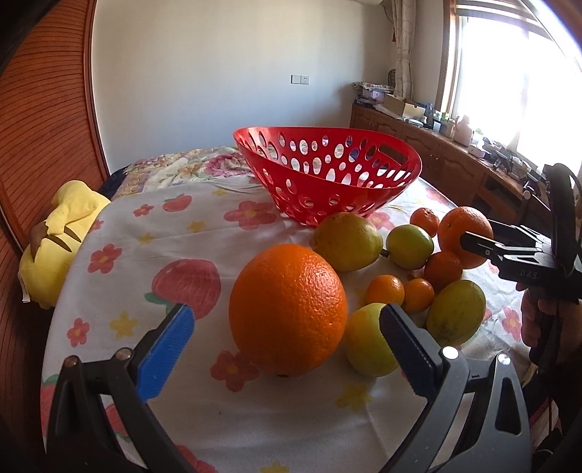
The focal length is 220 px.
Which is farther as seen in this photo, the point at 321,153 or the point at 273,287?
the point at 321,153

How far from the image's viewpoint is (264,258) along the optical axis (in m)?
0.136

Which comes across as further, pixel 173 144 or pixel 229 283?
pixel 173 144

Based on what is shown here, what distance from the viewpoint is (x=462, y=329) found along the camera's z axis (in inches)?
5.02

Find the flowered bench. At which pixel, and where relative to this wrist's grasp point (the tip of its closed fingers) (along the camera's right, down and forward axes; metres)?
[153,240], offset (-0.170, -0.035, 0.113)

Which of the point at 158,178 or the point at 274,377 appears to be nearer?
the point at 274,377

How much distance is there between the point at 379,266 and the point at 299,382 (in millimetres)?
152

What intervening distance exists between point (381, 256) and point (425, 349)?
7.42 inches

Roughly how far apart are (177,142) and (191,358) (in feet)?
6.852

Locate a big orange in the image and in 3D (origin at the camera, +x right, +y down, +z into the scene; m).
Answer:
[287, 309], at (0.000, 0.035, 0.109)

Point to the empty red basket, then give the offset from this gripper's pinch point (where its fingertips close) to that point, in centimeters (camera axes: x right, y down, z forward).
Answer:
[327,182], offset (3.3, -8.4, 5.1)

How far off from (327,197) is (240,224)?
0.407 ft

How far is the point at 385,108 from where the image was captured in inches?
60.49

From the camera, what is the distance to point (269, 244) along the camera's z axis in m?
0.252

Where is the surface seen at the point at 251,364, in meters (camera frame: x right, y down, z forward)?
(-0.028, 0.093, 0.148)

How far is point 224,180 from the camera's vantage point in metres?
0.368

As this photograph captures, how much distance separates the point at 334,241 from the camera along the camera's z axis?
193 mm

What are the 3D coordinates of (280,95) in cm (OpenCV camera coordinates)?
(-7.1, -132.1, 171.5)

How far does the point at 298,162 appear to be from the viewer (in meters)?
0.360

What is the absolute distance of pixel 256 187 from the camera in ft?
1.150
